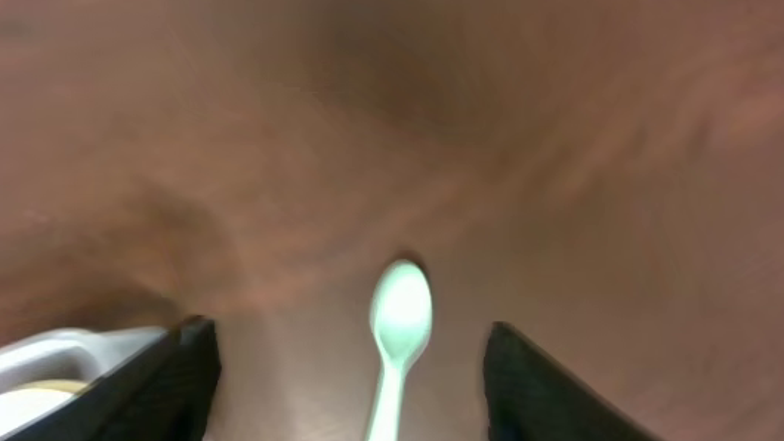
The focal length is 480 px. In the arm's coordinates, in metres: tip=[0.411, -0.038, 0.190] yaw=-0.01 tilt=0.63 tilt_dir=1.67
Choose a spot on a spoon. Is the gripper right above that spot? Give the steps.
Spoon: at (400, 315)
Where the gripper would land: (372, 305)
Error right in the image: about 0.016 m
Error up in the image: about -0.006 m
Image right, in the arm's axes = (cos(yaw), sin(yaw)) = (cos(-0.01), sin(-0.01)) = (1.000, -0.010)
Image up, in the arm's axes = (-sin(yaw), cos(yaw)) = (0.010, 1.000)
Move = error right * image right + error up * image up = 0.016 * (1.000, -0.010) + (-0.006) * (0.010, 1.000) = (0.016, -0.006) m
New position = tip + move = (0.411, -0.038) + (0.016, -0.006) = (0.427, -0.044) m
Length of the move = sqrt(0.016^2 + (-0.006)^2) = 0.017 m
Lined up (within 0.02 m)? 0.017 < 0.02, so yes
